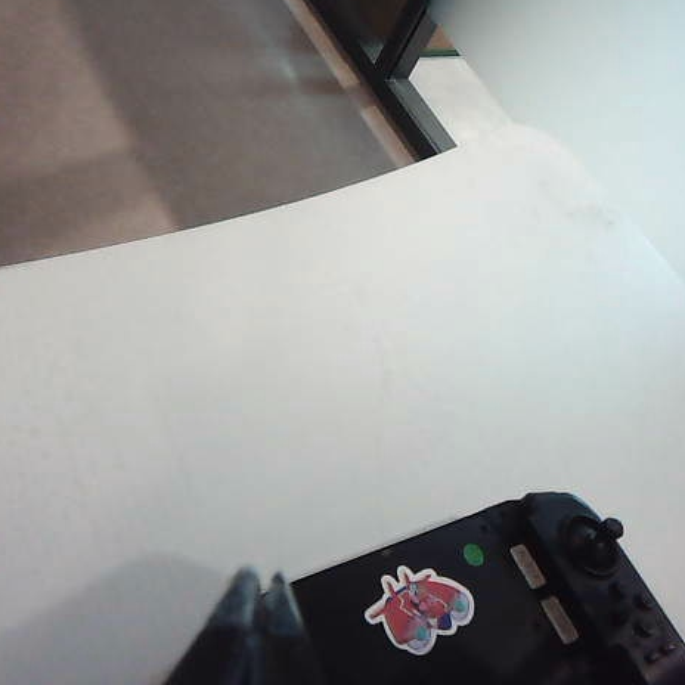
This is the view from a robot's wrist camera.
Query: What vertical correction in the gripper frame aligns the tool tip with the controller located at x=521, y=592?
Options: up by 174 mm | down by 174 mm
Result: down by 174 mm
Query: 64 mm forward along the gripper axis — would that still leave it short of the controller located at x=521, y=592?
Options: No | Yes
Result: Yes
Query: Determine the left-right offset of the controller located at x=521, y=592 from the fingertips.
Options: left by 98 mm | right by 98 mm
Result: right by 98 mm
